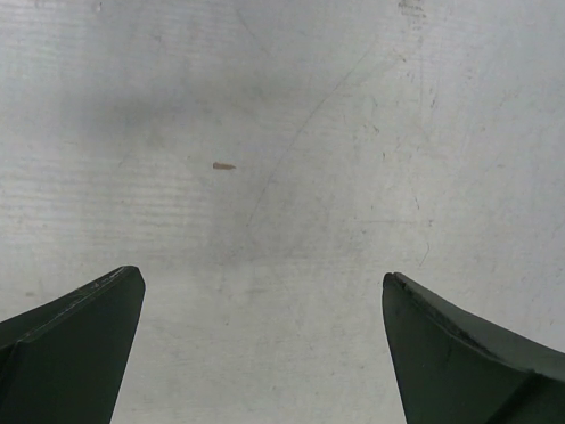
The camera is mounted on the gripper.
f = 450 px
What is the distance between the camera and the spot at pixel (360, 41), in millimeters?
It's roughly 237 mm from the lens.
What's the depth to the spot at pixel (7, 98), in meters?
Roughly 0.197 m.
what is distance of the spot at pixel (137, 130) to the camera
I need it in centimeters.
About 21.9 cm.
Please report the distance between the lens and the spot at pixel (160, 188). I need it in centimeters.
Roughly 23.4 cm from the viewpoint.
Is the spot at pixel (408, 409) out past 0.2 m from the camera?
no
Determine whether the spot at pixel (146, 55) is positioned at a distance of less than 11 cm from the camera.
no
